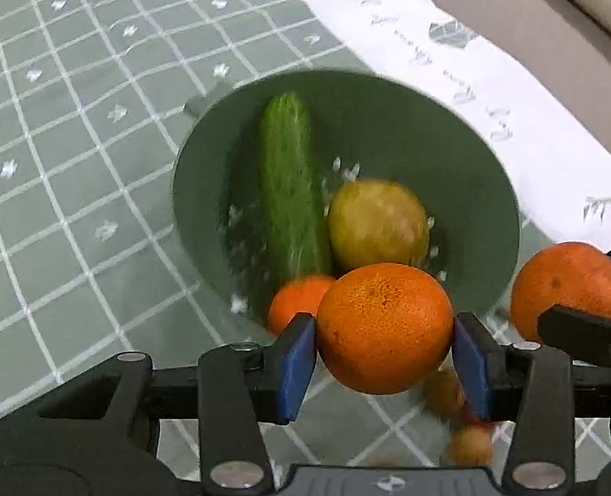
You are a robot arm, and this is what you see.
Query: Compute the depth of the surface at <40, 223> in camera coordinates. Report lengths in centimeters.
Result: 32.8 centimeters.
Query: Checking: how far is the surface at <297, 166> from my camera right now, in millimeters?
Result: 301 millimeters.
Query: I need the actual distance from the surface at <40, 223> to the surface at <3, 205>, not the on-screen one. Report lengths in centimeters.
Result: 3.9 centimeters.
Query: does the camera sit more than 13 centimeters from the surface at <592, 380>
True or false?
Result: False.
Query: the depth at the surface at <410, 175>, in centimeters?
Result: 35.5 centimeters.
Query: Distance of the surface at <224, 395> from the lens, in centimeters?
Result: 8.9 centimeters.
